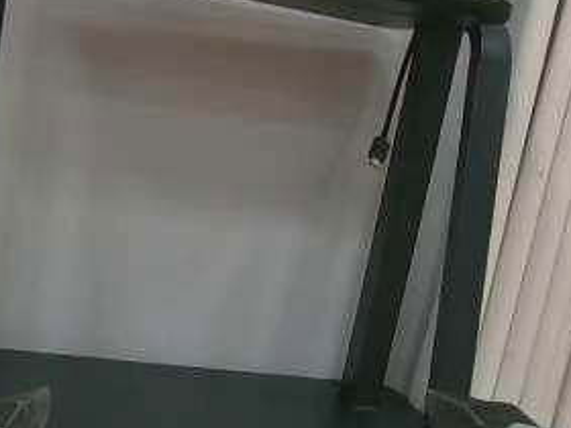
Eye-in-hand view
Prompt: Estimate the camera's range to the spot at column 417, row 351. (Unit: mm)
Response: I'd estimate 1106 millimetres.

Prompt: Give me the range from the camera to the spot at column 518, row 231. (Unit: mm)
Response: Somewhere near 987 millimetres.

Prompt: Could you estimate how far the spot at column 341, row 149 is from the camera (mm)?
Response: The spot at column 341, row 149 sits about 1065 millimetres away.

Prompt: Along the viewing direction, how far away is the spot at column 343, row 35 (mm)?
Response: About 1032 millimetres.

